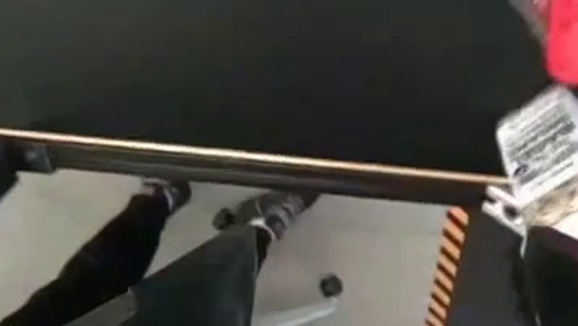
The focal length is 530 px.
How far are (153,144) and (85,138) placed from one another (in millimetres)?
43

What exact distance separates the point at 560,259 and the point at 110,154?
0.983 ft

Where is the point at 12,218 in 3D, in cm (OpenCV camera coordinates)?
(-91.2, 18.4, 185.7)

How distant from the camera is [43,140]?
345mm

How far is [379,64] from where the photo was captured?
27.7cm

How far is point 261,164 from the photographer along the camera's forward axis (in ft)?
1.08

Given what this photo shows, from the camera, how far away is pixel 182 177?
345 millimetres

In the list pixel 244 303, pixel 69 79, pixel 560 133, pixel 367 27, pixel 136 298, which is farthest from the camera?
pixel 69 79

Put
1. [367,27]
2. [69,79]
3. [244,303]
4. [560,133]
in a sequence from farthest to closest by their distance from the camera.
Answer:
[69,79] → [367,27] → [560,133] → [244,303]

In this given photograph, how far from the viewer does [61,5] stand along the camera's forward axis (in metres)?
0.29

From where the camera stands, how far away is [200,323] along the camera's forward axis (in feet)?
0.25

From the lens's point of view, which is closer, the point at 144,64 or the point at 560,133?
the point at 560,133

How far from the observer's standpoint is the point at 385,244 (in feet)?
5.21

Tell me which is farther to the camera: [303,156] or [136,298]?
[303,156]

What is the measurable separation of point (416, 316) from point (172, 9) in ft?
5.51

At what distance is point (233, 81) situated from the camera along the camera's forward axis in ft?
0.98

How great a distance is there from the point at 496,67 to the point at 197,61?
0.16m

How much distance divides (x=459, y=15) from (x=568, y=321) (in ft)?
0.65

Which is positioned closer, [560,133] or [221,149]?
[560,133]

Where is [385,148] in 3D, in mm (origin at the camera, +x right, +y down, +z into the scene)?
(57, -9, 307)

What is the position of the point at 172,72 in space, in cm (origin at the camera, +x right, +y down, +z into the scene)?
(-6.3, -5.0, 30.1)

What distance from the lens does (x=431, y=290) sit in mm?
1678

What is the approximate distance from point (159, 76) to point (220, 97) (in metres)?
0.04
